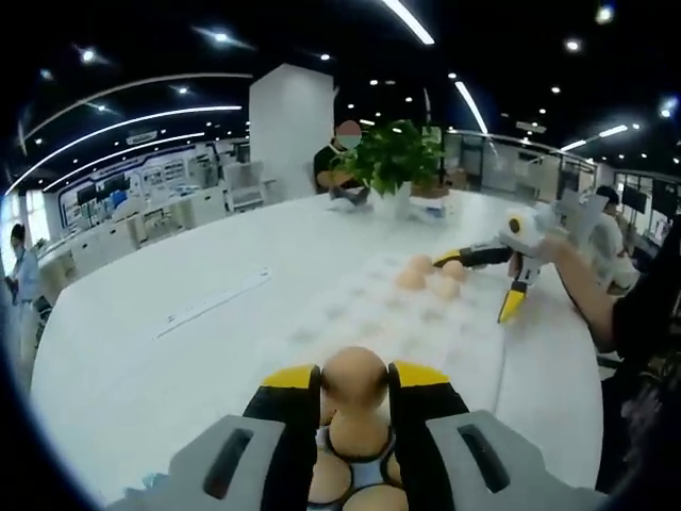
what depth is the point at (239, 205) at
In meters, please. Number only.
2.43
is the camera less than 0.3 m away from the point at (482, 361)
Yep
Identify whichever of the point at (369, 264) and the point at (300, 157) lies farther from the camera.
point at (300, 157)
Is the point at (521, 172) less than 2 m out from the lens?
Nope
